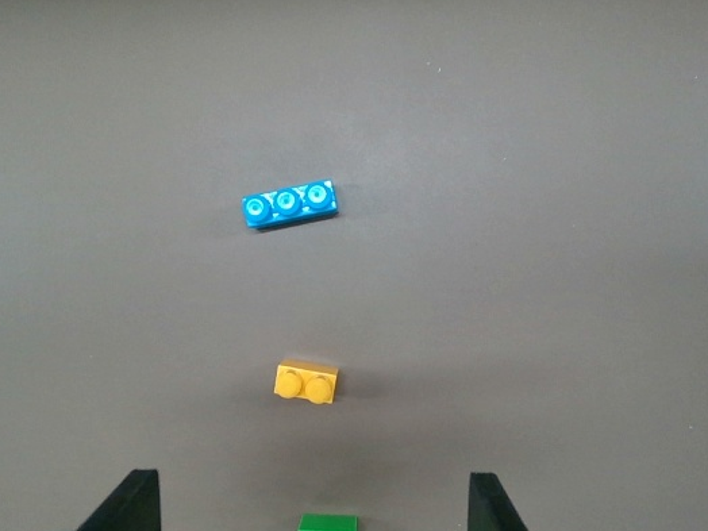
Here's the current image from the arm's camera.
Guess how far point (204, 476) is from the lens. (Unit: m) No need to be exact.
0.59m.

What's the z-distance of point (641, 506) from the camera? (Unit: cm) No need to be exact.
58cm.

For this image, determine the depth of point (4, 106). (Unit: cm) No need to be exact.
58cm.

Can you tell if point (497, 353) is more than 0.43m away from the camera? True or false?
True.

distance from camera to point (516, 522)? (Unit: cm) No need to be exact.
12cm.

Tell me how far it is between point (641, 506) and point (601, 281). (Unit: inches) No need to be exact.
10in.

